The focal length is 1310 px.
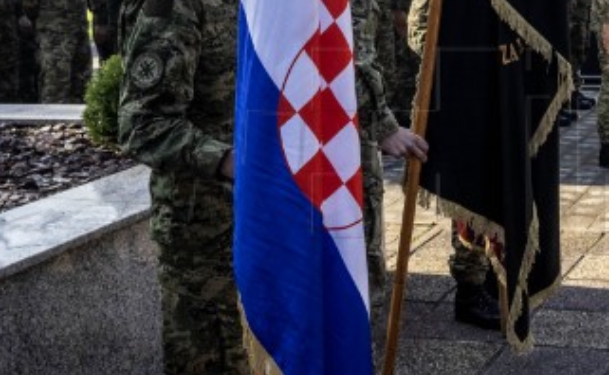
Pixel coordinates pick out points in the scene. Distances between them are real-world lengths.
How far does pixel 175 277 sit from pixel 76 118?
12.4 feet

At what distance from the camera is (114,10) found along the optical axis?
14.1 m

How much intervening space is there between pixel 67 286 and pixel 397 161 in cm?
617

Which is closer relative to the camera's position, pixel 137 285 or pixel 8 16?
pixel 137 285

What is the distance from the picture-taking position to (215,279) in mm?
3711

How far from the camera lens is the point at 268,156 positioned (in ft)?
10.3

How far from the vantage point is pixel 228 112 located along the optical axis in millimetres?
3757

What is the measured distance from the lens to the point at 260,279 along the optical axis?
3194 millimetres

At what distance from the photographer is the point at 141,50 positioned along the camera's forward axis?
3559mm

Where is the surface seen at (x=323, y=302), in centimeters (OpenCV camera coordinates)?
(5, 28, 323)

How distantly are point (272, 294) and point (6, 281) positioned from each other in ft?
4.27

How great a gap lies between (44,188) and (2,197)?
0.77ft

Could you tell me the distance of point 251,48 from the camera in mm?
3161

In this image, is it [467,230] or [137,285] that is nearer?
[137,285]

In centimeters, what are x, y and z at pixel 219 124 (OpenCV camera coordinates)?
(-24, -18, 376)

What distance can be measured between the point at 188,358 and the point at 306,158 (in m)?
0.83

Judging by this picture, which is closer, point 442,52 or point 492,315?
point 442,52

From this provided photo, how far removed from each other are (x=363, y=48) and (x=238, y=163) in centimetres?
169

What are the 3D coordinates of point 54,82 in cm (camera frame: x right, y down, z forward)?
(-240, -102, 1285)

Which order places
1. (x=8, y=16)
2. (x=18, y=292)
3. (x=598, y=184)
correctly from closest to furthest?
(x=18, y=292)
(x=598, y=184)
(x=8, y=16)

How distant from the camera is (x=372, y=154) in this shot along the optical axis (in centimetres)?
503

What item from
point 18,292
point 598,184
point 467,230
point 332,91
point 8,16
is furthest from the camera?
point 8,16

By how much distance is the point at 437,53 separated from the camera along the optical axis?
491 centimetres
